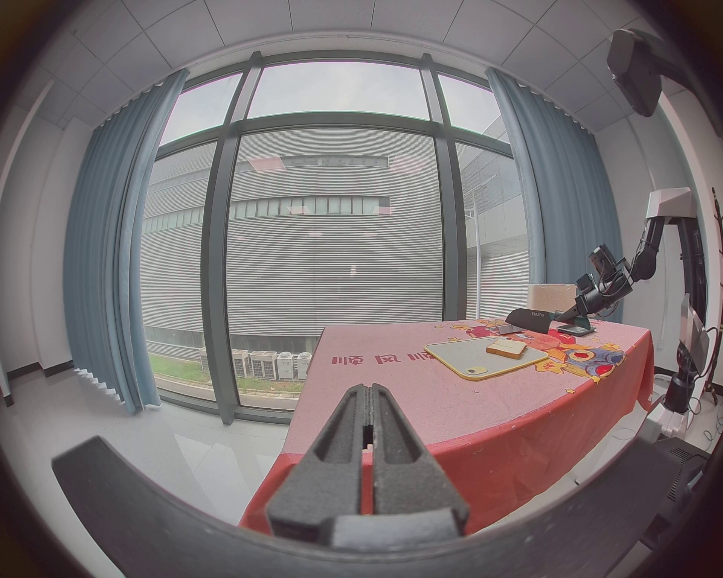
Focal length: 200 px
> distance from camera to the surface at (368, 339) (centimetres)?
55.9
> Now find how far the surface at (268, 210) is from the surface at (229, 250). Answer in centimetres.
36.5
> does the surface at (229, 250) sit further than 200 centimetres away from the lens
no
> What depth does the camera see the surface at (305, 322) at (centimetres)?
117.5
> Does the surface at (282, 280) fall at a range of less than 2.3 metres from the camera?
yes
